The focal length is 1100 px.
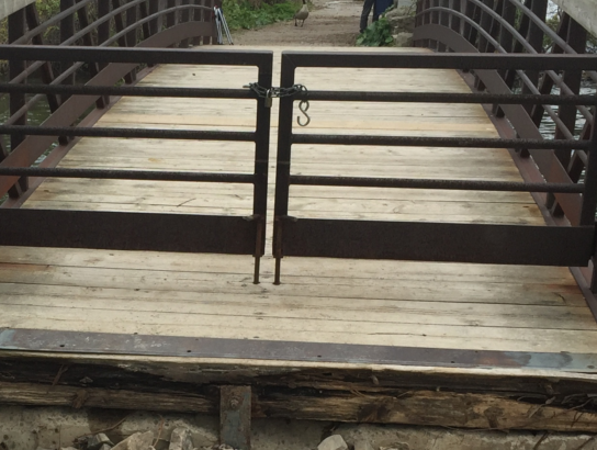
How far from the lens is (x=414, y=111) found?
349 inches

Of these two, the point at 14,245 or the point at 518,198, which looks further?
the point at 518,198

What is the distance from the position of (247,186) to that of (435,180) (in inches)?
79.4

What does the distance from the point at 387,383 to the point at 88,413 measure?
1.30m

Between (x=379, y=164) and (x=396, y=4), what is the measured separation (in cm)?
1462

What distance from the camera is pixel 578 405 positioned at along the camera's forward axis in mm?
4560

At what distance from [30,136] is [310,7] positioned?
2333 cm

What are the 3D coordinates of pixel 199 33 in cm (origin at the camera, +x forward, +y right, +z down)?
(1322, -119, -229)

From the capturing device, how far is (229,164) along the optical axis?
730 centimetres

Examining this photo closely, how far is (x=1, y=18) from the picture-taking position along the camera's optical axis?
559cm

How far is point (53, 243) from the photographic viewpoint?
17.4 feet

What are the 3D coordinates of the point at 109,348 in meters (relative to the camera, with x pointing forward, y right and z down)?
(4.67, -0.80, 0.52)

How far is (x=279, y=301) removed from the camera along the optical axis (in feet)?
17.2

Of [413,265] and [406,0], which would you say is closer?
[413,265]

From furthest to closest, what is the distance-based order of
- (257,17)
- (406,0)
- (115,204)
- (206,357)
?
(257,17), (406,0), (115,204), (206,357)

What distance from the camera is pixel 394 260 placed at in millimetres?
5349

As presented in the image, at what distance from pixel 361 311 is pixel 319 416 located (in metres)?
0.70

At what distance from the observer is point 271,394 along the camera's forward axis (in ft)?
15.2

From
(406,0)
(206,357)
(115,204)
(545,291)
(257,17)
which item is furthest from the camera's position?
(257,17)

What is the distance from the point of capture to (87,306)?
514cm

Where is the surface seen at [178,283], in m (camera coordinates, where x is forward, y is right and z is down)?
(5.44, -0.59, 0.29)

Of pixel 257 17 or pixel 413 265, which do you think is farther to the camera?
pixel 257 17

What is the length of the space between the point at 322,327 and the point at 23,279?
5.05ft
